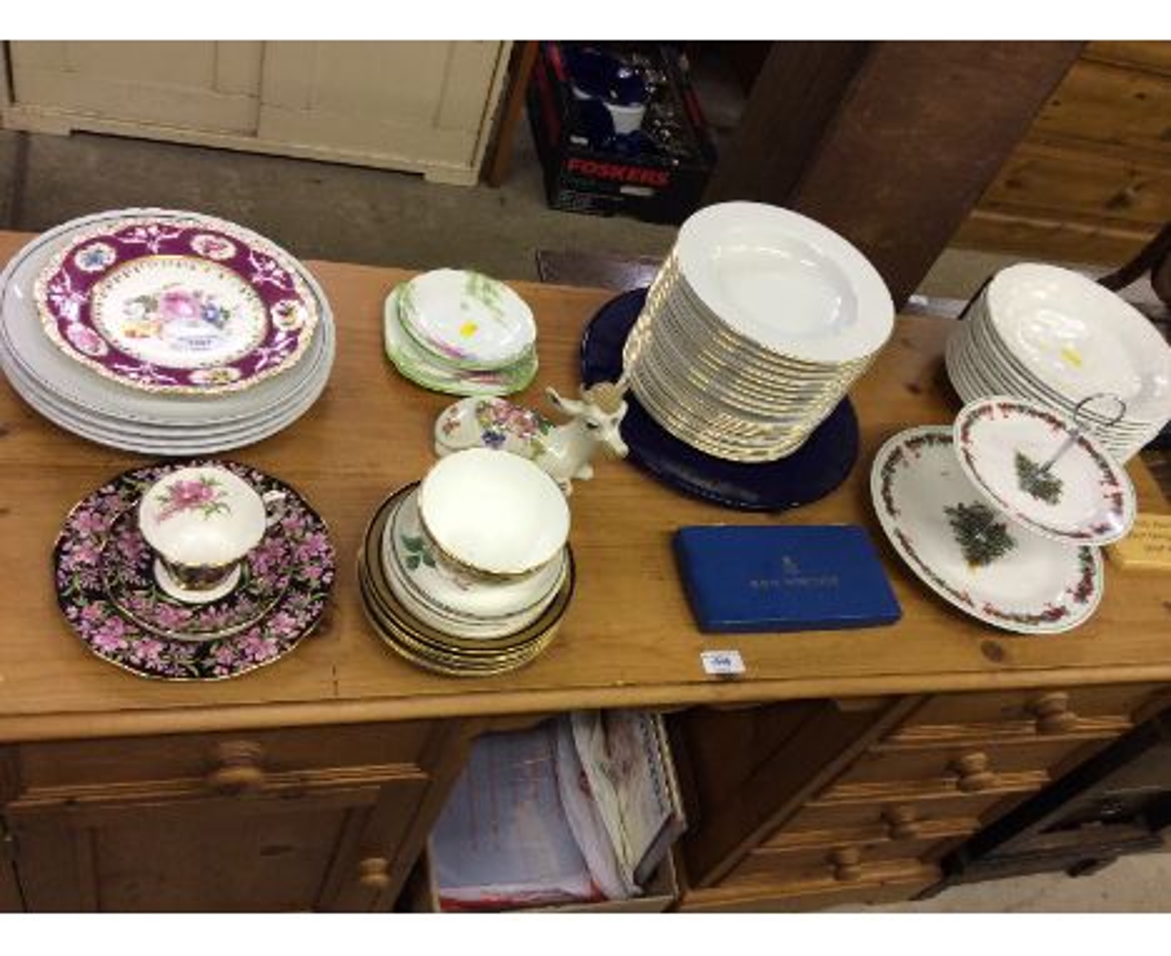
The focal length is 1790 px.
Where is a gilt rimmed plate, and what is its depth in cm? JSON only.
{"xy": [176, 304], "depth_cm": 140.0}
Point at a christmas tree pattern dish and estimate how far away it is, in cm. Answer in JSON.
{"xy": [977, 541], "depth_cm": 152.3}
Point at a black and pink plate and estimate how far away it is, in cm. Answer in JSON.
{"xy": [178, 626], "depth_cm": 128.6}
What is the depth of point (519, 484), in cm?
135.1
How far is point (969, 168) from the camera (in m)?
1.764
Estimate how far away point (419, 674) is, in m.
1.331
